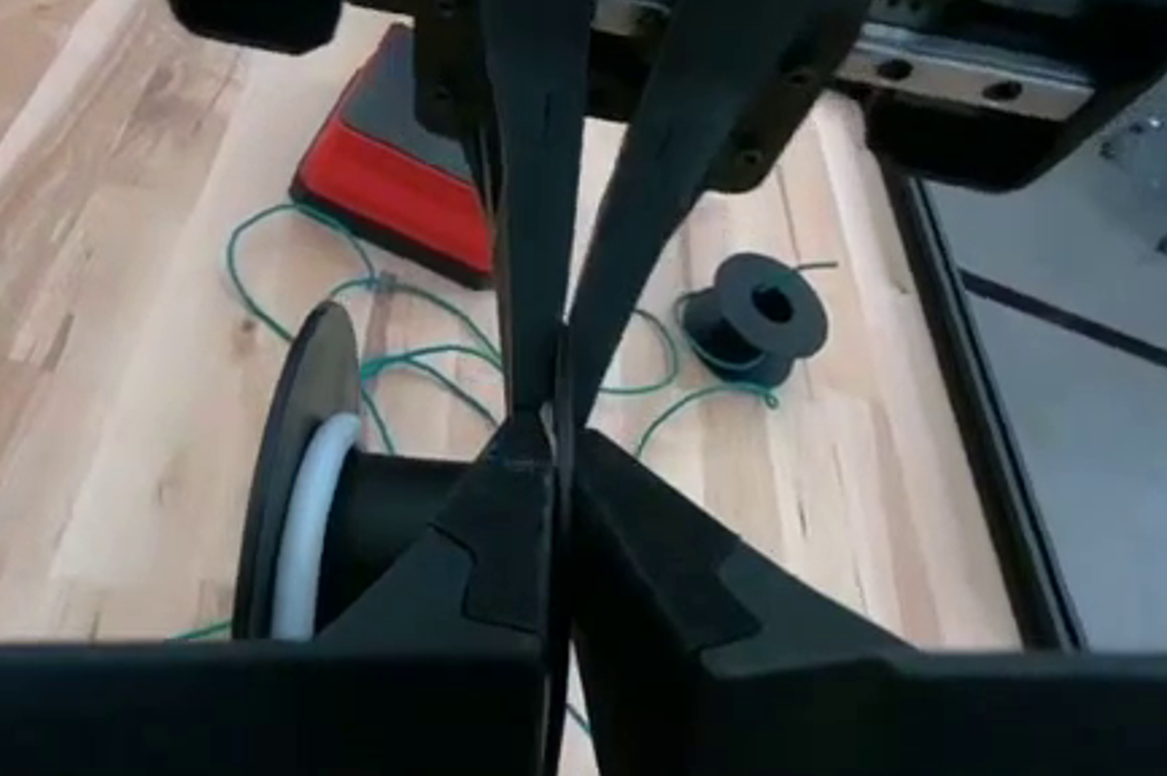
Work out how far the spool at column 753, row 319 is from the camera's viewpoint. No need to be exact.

~45 cm

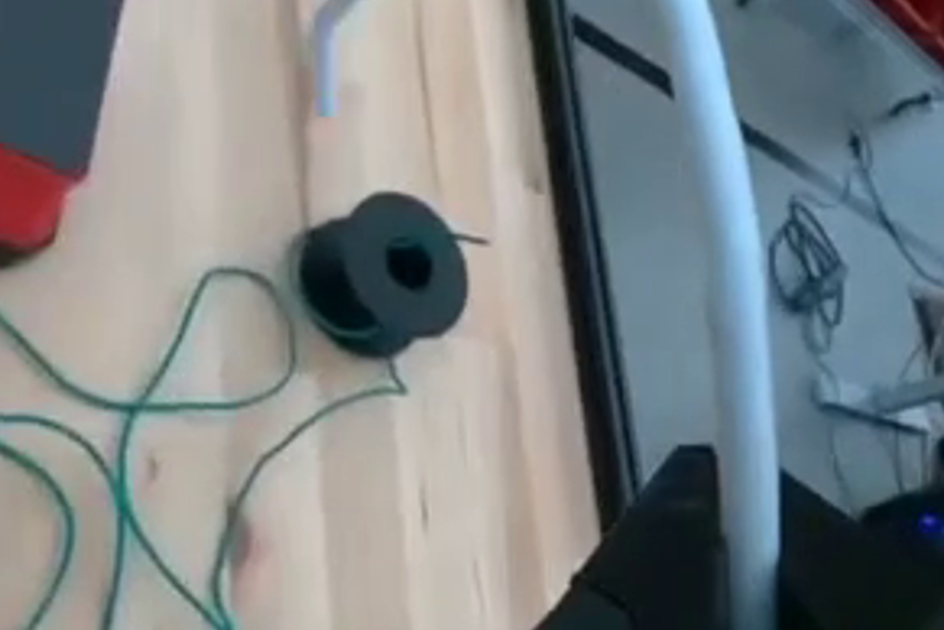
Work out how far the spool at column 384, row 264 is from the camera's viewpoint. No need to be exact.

~45 cm

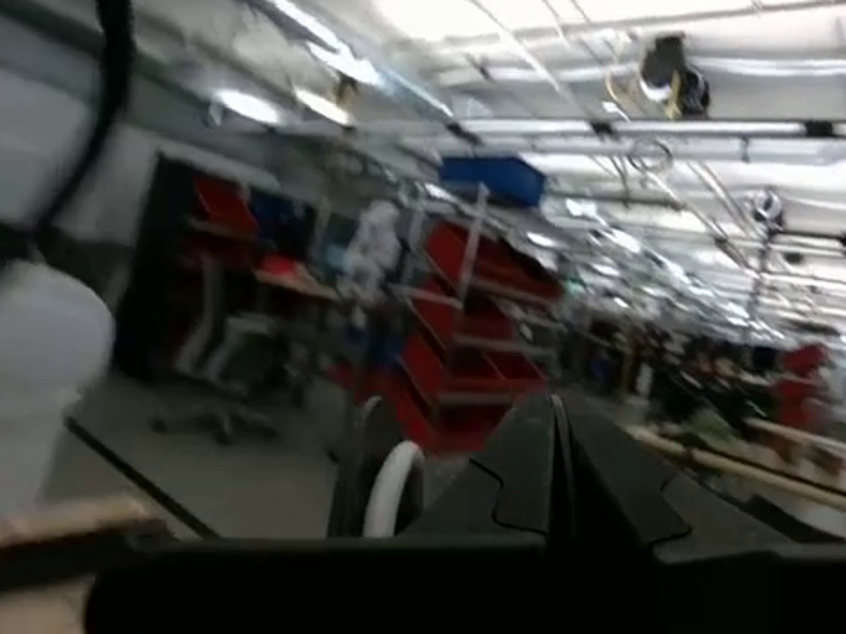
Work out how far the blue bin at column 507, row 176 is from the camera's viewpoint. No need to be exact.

~314 cm

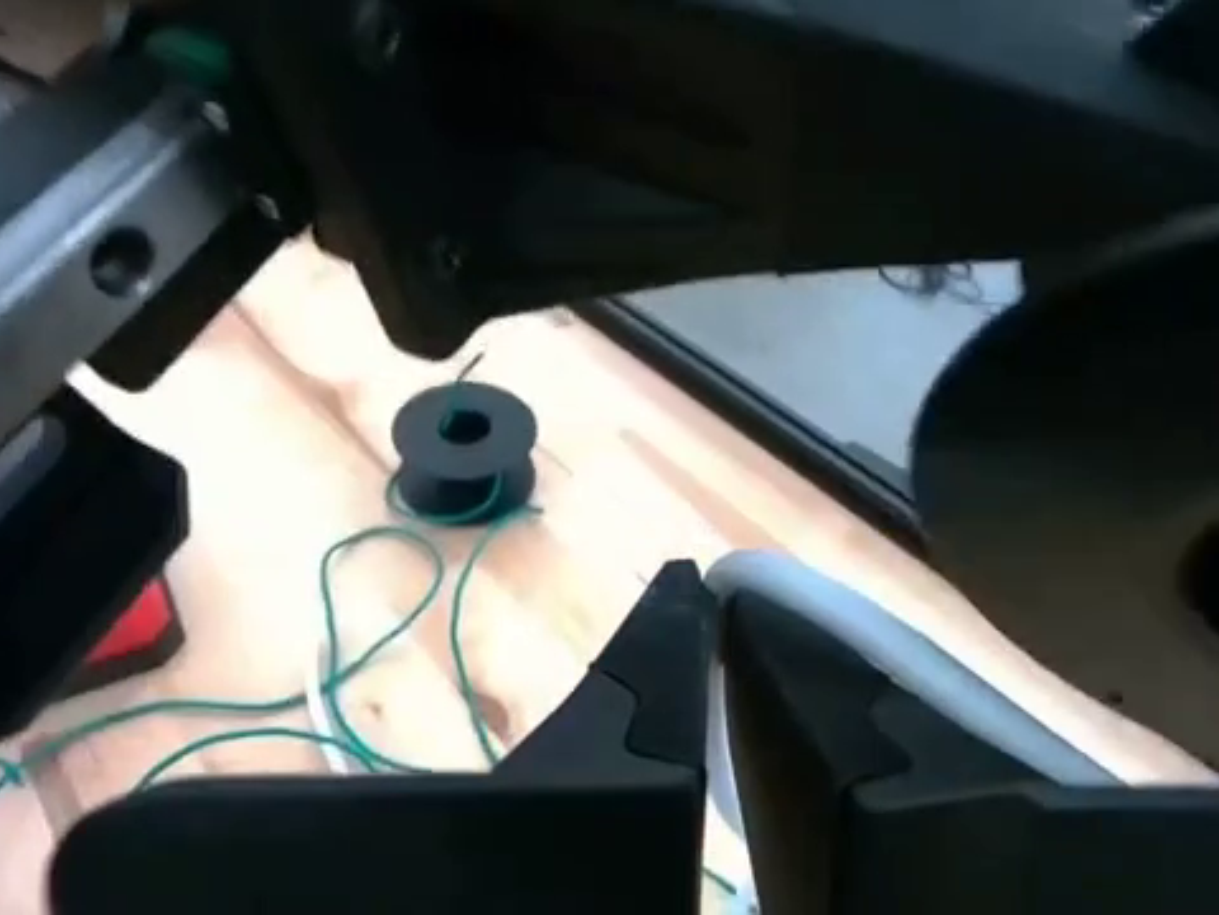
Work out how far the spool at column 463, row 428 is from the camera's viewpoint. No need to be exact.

~40 cm

